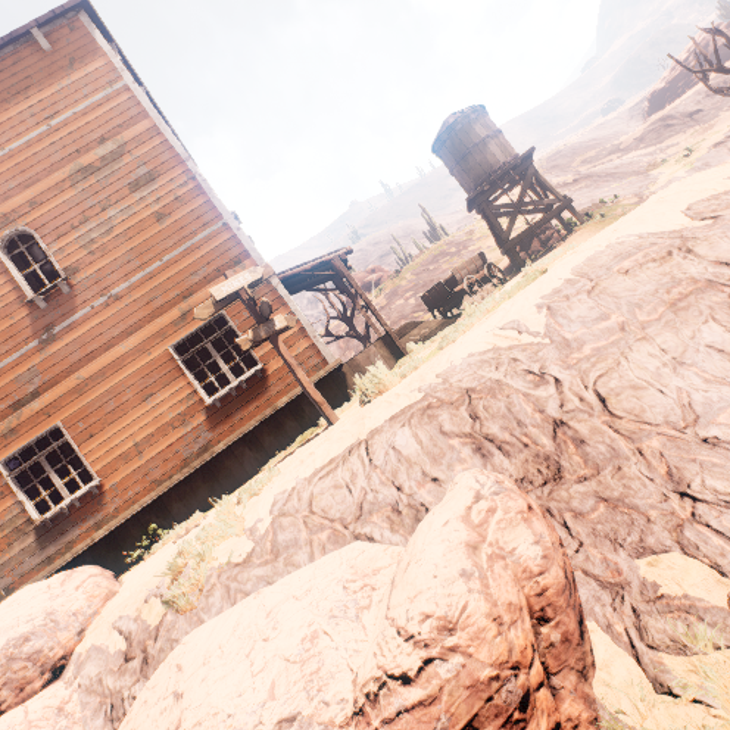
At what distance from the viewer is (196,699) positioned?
3664mm

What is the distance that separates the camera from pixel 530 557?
3.46 m

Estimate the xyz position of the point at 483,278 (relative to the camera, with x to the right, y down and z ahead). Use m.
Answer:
(4.59, -3.38, 17.76)

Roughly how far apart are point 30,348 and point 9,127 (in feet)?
16.3

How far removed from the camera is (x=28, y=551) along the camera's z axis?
9993mm

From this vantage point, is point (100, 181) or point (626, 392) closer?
point (626, 392)

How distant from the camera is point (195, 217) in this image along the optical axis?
410 inches

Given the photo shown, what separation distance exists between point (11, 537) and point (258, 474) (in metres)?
5.02

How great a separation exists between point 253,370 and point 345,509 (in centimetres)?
594

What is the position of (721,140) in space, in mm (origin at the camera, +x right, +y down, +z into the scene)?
(22429, -14143, 27683)

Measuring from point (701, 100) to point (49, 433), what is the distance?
62.7 m

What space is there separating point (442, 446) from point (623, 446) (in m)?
1.62

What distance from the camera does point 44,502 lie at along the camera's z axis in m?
10.2

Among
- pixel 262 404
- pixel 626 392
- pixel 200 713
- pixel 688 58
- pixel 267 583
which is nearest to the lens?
pixel 200 713

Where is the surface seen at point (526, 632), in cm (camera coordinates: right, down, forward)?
(102, 166, 307)

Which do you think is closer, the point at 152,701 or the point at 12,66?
the point at 152,701

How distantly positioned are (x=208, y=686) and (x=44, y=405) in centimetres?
858

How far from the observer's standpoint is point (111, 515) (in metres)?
10.1

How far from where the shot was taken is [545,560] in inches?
135

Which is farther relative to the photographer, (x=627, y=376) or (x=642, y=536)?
(x=627, y=376)

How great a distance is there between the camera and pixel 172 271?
33.9ft

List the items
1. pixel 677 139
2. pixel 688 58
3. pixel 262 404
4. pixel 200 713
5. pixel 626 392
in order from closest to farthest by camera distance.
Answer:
pixel 200 713 < pixel 626 392 < pixel 262 404 < pixel 677 139 < pixel 688 58

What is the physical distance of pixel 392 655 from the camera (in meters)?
3.10
